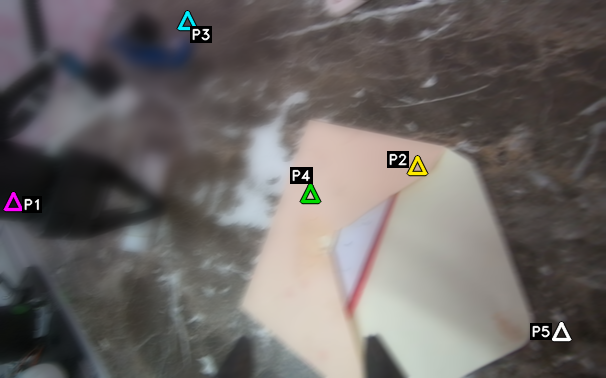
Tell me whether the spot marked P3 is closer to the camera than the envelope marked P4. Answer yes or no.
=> no
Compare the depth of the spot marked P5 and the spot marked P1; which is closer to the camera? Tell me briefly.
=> It looks like the spot marked P5 is nearer.
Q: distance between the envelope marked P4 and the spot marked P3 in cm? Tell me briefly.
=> It's about 30.7 cm.
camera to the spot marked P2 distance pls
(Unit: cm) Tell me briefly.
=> The camera is 17.1 cm from the spot marked P2.
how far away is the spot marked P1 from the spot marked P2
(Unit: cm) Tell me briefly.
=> The distance is about 28.7 cm.
